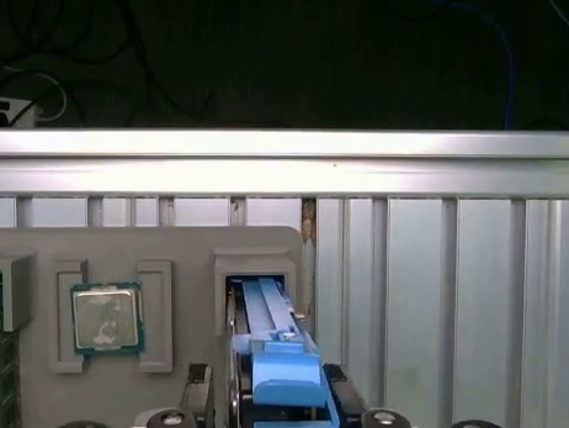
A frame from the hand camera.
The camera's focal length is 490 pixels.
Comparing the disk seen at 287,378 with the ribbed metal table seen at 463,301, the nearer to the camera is the disk.
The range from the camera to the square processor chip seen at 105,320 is 248mm.
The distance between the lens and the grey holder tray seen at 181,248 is 263mm.
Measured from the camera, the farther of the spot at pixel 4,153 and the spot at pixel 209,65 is the spot at pixel 209,65.
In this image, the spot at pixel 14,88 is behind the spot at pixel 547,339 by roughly 725mm.
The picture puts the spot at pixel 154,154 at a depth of 264mm.
